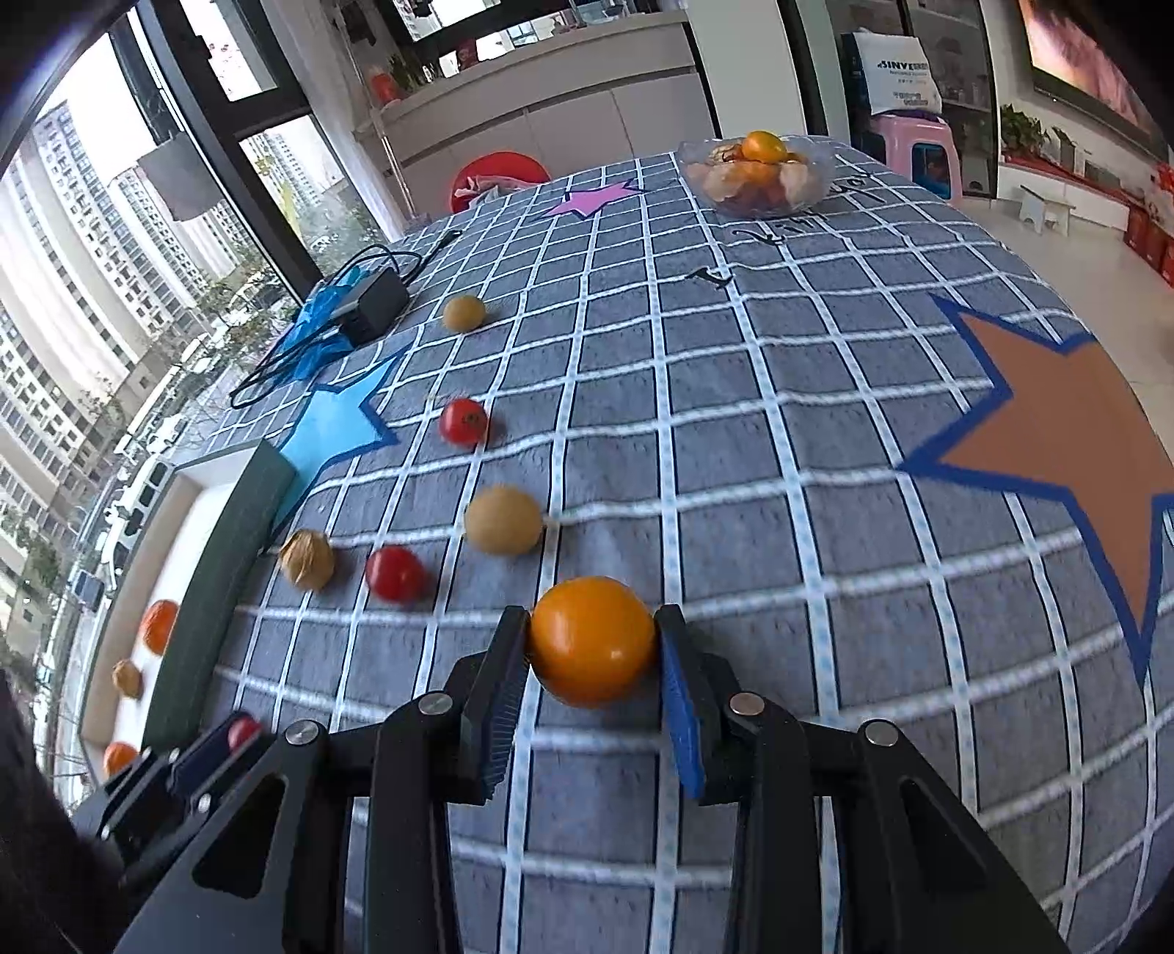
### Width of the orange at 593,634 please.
Roughly 3.2 cm.

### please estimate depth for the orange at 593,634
Roughly 10.3 cm.

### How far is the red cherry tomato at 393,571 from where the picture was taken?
Roughly 15.4 cm.

